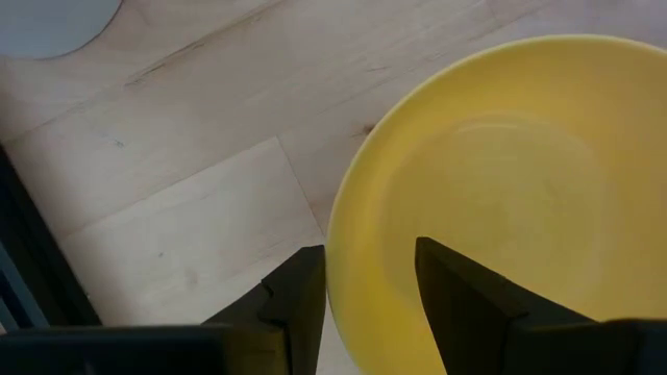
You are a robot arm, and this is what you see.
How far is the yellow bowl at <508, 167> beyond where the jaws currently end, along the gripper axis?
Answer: Roughly 1.9 centimetres
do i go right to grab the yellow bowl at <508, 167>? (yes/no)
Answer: Yes
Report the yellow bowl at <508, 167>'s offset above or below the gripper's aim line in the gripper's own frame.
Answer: 2.2 centimetres up
